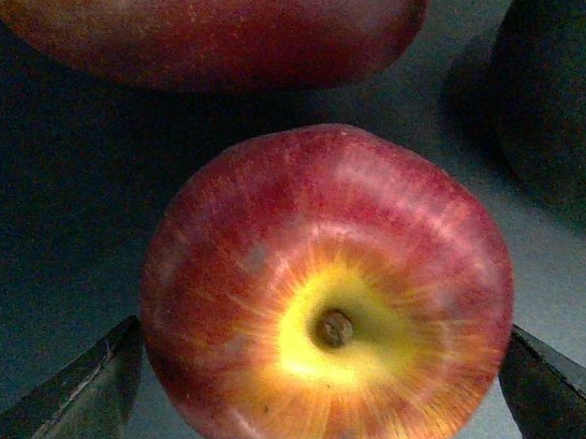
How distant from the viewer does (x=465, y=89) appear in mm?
144

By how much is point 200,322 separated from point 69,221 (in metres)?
0.096

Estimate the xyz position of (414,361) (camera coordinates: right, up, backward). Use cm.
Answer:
(2.1, -2.4, -7.3)

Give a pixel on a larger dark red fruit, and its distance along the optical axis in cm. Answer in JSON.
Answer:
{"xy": [208, 31], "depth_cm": 8.6}

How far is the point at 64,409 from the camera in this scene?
6.7 centimetres

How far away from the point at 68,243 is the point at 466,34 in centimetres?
15.0

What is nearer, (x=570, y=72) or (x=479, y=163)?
(x=570, y=72)

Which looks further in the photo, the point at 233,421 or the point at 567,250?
the point at 567,250

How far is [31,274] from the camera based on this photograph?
0.465 ft

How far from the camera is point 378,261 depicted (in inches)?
2.77

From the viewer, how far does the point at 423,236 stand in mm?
71

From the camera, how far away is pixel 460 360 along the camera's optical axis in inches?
2.85

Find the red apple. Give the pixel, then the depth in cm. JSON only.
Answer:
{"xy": [325, 300], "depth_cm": 7.3}

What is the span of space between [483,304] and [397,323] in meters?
0.015

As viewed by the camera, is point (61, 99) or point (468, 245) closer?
point (468, 245)

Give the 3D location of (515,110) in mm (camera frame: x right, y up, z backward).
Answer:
(55, 27, -108)

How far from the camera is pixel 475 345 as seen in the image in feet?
0.238

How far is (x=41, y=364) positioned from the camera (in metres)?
0.141

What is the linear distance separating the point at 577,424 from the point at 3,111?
17.9 centimetres
